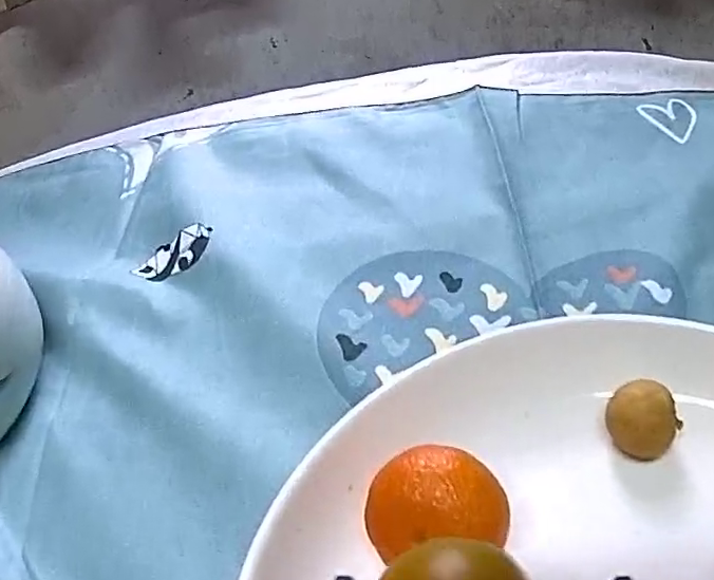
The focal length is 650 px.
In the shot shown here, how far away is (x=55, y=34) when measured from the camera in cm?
84.8

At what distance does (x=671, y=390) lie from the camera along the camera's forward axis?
223 millimetres

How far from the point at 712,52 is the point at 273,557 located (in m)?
1.034

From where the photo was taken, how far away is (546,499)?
0.687 feet

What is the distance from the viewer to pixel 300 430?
253 mm

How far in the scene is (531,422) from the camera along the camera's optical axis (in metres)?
0.226

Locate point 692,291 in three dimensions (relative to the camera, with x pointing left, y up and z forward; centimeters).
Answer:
(-15.4, 0.4, 27.5)

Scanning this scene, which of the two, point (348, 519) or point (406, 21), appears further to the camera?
point (406, 21)

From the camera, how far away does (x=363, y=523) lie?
0.203 meters

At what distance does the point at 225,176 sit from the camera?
40.0 centimetres

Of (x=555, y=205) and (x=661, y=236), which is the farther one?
(x=555, y=205)

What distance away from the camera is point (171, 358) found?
0.962 feet

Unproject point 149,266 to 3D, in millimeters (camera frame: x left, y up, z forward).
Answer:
(116, 17, 353)

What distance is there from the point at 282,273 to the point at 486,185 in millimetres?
120

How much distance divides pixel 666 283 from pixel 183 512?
9.23 inches

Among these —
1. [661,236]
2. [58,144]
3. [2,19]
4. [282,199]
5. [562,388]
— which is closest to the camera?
[562,388]

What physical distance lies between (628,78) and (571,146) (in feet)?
0.357
